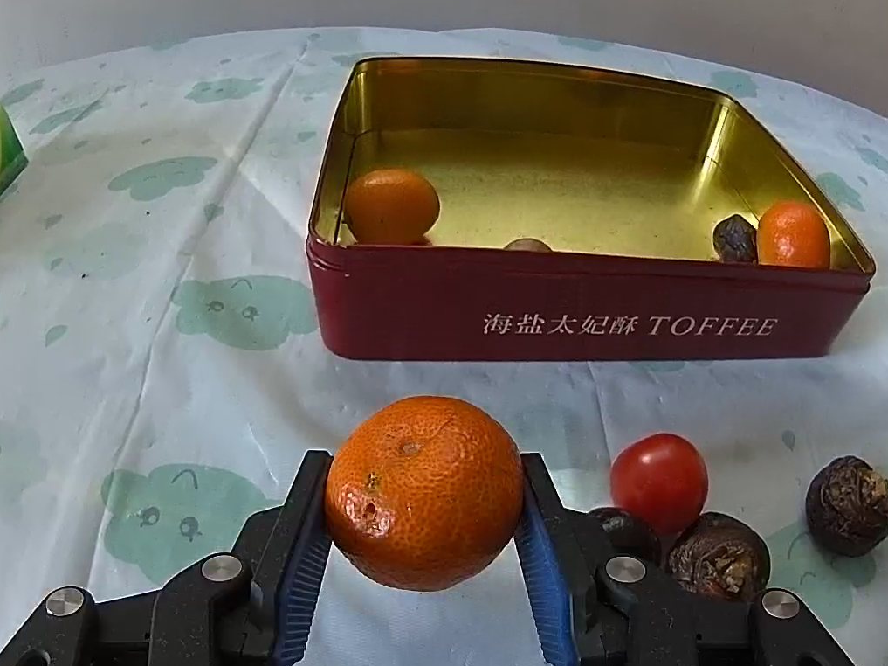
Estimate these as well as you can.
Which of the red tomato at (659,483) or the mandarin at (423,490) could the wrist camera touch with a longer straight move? the red tomato
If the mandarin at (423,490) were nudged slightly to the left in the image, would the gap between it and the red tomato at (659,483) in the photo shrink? no
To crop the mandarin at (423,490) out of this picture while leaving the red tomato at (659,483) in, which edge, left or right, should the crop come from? left
